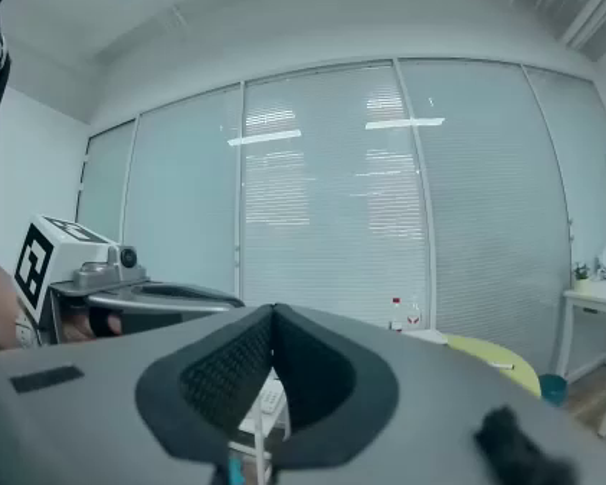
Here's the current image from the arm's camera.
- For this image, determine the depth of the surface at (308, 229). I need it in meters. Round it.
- 1.22 meters.
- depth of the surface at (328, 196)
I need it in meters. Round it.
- Looks like 1.21 meters.
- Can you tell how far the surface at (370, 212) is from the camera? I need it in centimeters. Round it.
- About 118 centimeters from the camera.
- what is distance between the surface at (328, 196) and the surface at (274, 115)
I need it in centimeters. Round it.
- Around 64 centimeters.
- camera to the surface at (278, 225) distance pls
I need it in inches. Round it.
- 49 inches or so.
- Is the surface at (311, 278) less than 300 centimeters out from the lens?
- yep
